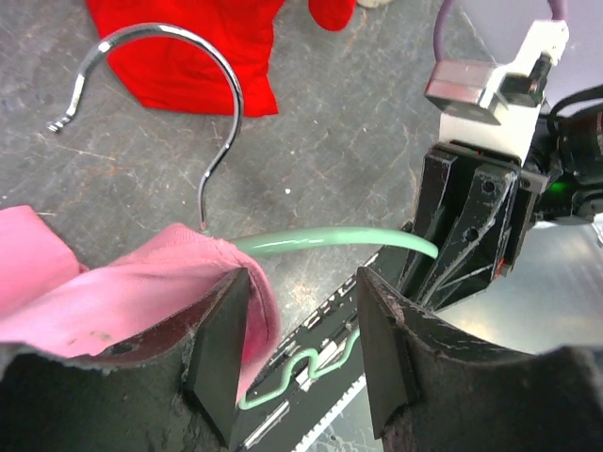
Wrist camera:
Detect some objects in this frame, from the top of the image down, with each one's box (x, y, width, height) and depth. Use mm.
1. red cloth: [87, 0, 268, 117]; 449 mm
2. pink cloth: [0, 206, 280, 191]; 145 mm

